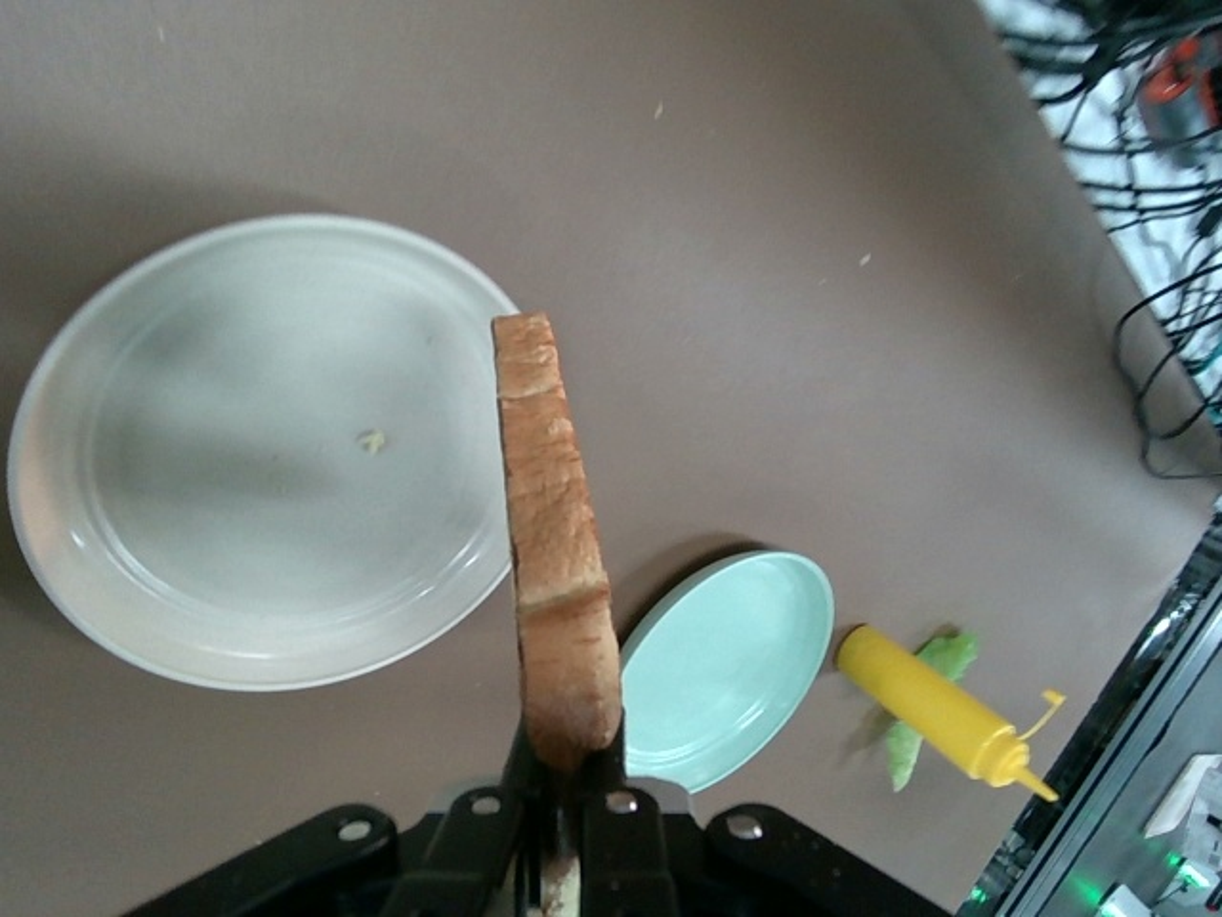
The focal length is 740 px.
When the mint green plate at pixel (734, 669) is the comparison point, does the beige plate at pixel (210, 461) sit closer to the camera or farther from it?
Closer.
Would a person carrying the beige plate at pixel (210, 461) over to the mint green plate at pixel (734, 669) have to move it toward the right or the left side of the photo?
Right.
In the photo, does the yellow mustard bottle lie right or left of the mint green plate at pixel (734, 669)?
Right.
